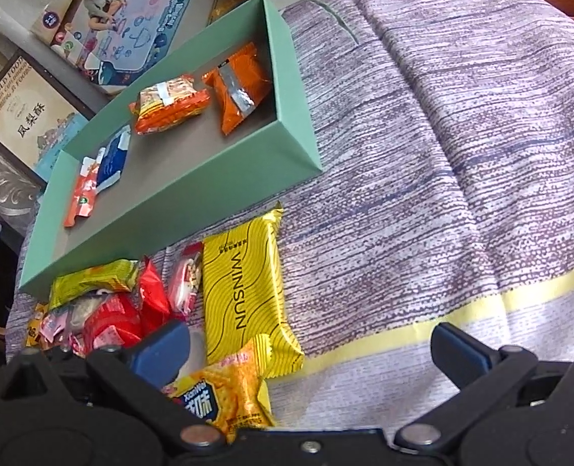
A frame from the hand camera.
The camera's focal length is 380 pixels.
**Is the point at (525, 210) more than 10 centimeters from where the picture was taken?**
yep

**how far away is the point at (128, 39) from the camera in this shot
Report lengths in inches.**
19.5 inches

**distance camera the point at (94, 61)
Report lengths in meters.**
0.513 meters

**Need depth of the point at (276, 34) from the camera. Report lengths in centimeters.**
30.8 centimeters

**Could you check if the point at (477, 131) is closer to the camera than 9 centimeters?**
nope

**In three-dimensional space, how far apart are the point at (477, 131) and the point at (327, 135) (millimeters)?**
114 millimeters

